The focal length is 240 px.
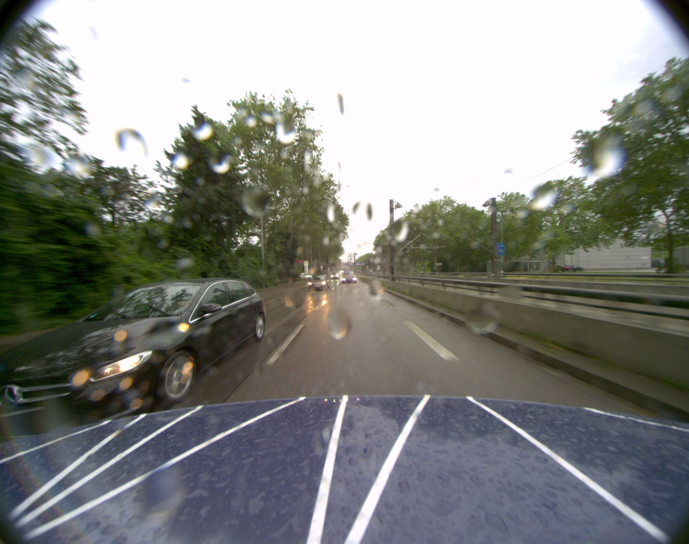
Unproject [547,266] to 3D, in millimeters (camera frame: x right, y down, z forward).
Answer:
(45608, -1914, 54707)

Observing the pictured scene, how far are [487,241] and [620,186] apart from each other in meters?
35.1

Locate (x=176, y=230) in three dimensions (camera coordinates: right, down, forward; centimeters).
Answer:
(-964, -252, 1378)

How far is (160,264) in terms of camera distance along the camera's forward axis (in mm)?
12394

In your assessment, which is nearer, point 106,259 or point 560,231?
point 106,259

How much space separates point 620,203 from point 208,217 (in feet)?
133

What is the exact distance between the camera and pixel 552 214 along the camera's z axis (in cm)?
4245

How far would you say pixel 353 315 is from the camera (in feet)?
30.1

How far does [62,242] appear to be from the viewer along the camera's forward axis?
7165mm

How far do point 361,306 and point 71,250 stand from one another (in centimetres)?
1030

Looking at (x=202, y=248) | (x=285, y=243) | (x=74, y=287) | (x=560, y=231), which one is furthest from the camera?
(x=560, y=231)

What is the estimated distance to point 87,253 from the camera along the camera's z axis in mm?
7760

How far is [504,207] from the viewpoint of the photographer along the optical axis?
56.7 m

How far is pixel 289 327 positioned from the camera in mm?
7587

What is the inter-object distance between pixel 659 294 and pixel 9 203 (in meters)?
20.5

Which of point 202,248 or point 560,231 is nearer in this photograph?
point 202,248

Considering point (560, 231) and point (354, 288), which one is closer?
point (354, 288)

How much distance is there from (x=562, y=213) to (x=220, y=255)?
5292 cm

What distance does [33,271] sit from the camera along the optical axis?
21.9 feet

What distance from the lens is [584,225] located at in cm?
4014

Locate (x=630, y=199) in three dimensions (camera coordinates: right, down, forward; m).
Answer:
(29.91, -7.92, 25.41)

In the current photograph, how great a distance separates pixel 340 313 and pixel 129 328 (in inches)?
275

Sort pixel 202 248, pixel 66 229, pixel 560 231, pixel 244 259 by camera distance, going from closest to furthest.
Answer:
1. pixel 66 229
2. pixel 202 248
3. pixel 244 259
4. pixel 560 231
